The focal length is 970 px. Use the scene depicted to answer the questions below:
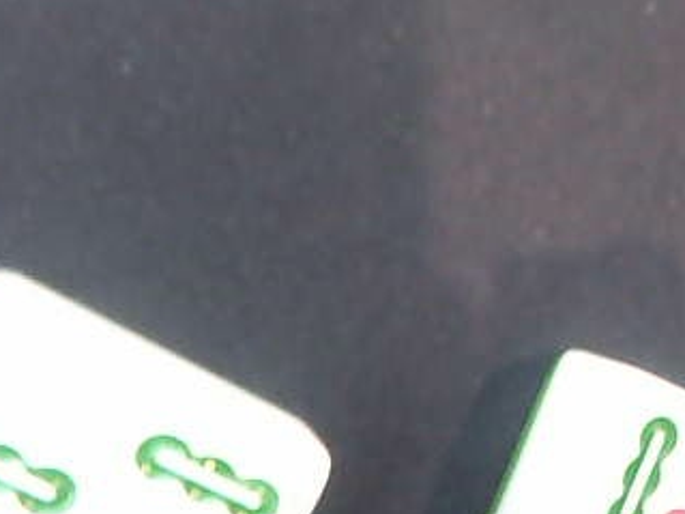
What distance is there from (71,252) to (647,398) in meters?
0.075

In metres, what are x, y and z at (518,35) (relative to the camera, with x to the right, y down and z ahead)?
(0.025, -0.031, 0.138)

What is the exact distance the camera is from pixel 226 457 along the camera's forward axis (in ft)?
0.361

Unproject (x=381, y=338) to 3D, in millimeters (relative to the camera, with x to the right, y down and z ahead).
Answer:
(5, 11, 136)

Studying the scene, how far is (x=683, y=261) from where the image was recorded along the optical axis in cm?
14.4

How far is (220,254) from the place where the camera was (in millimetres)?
131

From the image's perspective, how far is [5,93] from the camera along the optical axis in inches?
4.97

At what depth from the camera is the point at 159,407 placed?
0.355ft

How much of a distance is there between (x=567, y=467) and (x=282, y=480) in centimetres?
3.7

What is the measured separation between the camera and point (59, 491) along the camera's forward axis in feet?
0.350

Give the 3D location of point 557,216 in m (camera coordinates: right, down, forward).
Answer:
(0.031, -0.006, 0.140)

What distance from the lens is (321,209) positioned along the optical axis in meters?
0.134

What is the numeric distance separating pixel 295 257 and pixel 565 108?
0.045 meters

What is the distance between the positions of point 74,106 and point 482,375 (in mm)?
65

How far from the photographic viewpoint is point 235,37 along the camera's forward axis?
131 mm

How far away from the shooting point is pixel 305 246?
13.3 centimetres

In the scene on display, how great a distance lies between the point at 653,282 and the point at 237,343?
6.2cm

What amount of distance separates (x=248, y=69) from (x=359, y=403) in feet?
0.154
